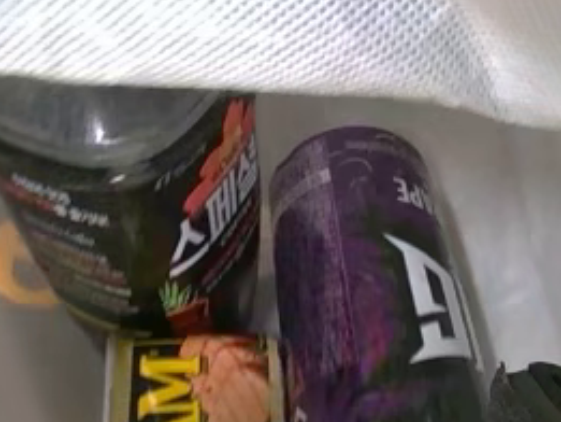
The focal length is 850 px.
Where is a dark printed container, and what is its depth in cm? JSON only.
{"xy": [130, 186], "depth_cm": 19.9}
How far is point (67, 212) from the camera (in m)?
0.210
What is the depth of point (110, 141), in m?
0.193
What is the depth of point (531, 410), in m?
0.101
